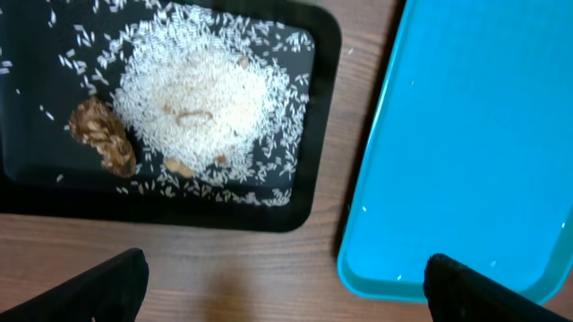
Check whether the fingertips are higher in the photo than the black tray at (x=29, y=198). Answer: No
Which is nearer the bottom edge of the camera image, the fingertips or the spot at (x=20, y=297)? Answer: The spot at (x=20, y=297)
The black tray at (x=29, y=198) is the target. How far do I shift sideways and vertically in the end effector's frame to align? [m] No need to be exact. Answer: Left: 0.21 metres and down: 0.06 metres
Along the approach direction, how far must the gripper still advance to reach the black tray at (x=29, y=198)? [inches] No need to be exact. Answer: About 5 inches
